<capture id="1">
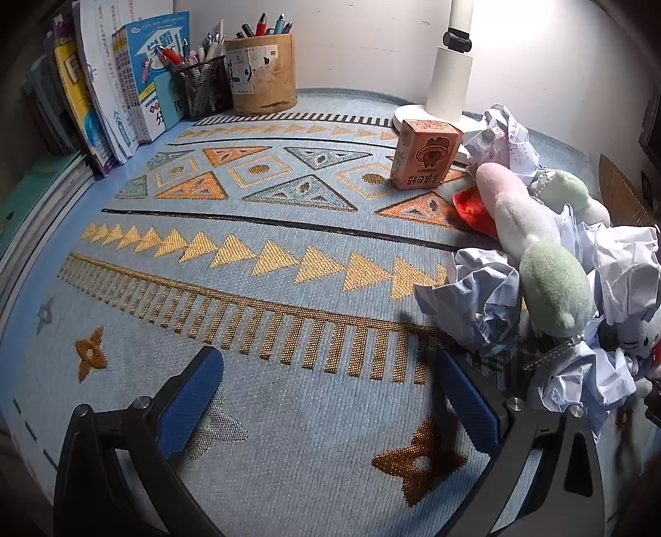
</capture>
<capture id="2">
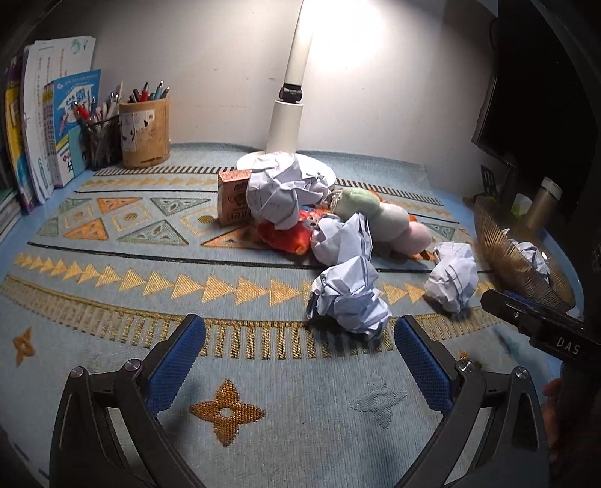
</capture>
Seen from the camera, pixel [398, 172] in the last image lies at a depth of 46 cm.
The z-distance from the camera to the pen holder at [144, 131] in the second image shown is 28 cm.
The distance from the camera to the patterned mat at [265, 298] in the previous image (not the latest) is 13 cm.
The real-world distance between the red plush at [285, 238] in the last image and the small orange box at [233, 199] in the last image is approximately 7 cm.
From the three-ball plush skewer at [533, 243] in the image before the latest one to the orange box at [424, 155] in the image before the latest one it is 11 cm.
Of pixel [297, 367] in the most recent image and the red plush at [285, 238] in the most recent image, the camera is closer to pixel [297, 367] in the most recent image.
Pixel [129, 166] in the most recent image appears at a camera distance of 31 cm.
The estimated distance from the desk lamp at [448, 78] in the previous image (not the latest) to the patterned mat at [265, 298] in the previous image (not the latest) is 32 cm.
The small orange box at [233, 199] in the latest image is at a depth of 22 cm.
